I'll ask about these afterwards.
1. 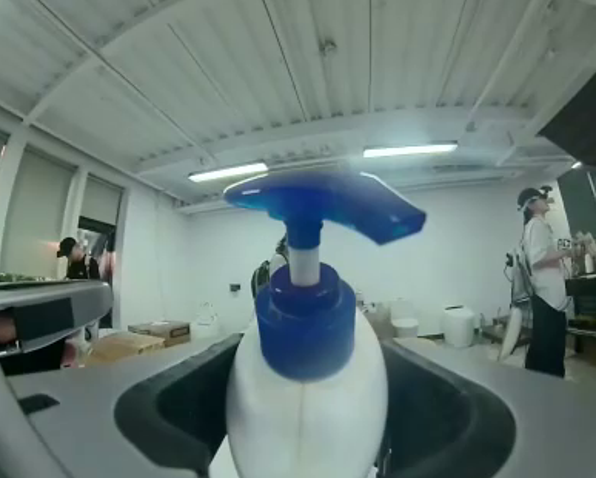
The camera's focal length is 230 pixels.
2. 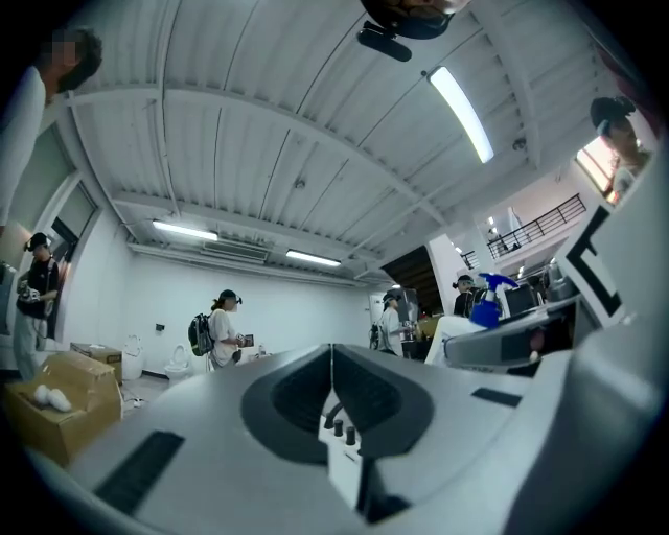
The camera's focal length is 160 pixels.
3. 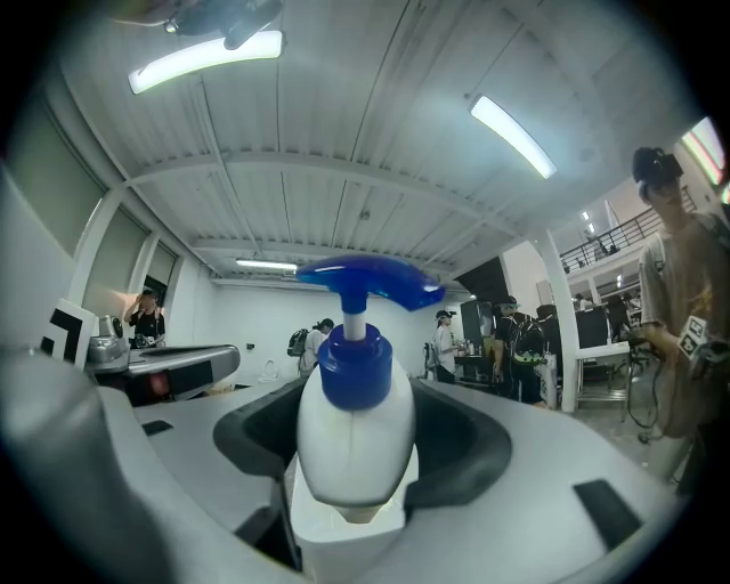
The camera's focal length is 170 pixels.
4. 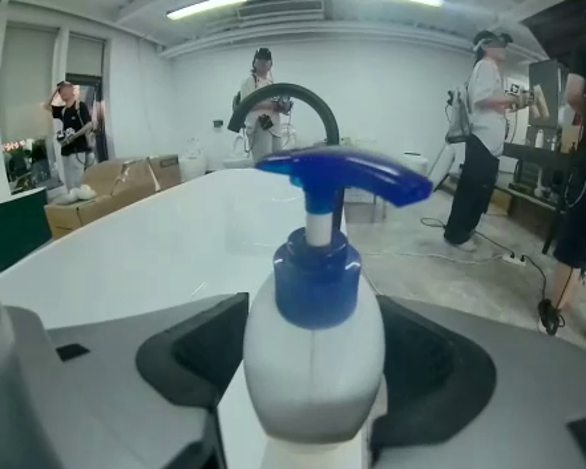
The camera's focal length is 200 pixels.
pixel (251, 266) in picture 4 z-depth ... 0.98 m
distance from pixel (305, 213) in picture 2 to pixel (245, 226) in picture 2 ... 0.96 m
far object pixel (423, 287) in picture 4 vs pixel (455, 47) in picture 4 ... pixel (455, 47) in picture 4
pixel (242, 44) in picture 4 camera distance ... 2.50 m
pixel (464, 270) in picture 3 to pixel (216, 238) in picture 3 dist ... 4.97 m
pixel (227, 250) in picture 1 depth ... 4.14 m
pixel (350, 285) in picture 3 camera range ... 0.07 m
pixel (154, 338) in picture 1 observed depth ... 1.71 m
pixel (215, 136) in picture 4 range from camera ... 3.43 m
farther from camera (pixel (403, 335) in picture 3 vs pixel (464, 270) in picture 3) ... pixel (403, 335) in picture 3
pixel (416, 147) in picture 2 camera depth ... 1.40 m
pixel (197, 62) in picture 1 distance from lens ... 1.58 m
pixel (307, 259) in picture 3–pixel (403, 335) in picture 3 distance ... 3.11 m
